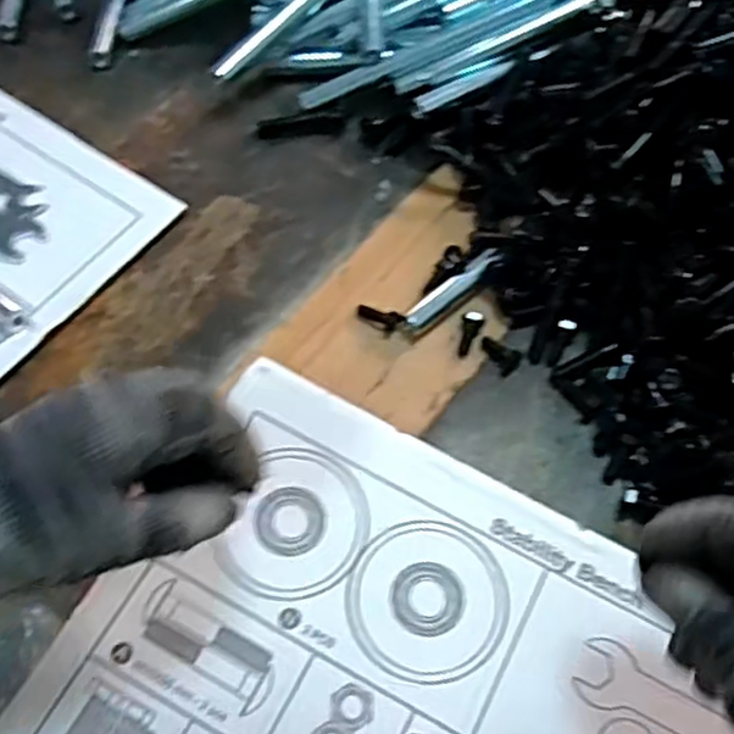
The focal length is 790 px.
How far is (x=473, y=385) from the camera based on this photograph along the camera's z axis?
45.0 cm

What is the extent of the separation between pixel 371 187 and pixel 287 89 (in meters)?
0.10

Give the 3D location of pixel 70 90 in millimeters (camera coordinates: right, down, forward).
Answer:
(-205, -190, 555)

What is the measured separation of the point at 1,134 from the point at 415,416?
0.33 m

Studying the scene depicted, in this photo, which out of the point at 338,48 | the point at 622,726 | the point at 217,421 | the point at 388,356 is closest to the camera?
the point at 217,421

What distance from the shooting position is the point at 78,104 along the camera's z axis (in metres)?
0.55

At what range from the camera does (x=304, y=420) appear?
0.40 meters

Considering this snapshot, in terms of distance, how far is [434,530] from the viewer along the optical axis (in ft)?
1.24

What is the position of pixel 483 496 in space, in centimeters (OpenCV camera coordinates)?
(5.7, 6.5, 38.9)

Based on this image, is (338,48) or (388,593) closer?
(388,593)

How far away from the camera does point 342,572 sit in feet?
1.20

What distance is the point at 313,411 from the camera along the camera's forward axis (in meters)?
0.41

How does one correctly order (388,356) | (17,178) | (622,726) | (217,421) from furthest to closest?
(17,178) → (388,356) → (622,726) → (217,421)

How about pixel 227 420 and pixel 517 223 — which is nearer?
pixel 227 420

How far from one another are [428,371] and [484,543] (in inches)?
4.51

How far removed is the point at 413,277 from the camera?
48.2 cm

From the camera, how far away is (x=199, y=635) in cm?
34.5

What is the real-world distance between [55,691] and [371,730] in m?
0.14

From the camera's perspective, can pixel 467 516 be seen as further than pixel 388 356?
No

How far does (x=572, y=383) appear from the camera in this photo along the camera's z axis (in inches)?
17.74

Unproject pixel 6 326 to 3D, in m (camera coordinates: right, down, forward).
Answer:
(-0.204, -0.022, 0.446)

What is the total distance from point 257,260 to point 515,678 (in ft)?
0.92

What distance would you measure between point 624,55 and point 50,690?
0.45 metres
